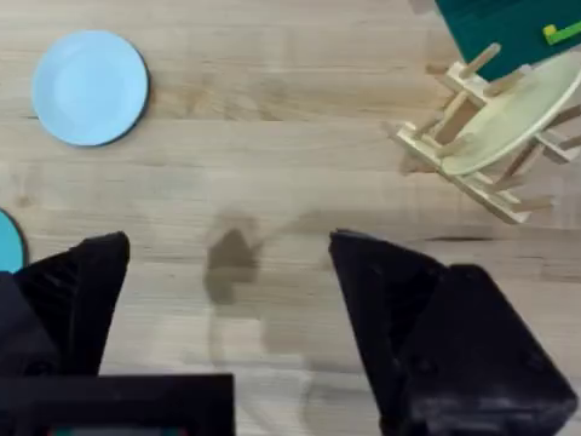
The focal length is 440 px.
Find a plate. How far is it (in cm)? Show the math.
Pixel: (91, 78)
Opposite edges: (33, 88), (148, 88)
Span in pixels = 148 - 33 = 115 px
True span ≈ 11.5 cm
Distance = focal length * true span / span in pixels = 440 * 11.5 / 115 = 44.0 cm
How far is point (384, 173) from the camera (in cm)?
39.8
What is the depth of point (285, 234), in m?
0.402
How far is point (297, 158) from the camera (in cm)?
40.7
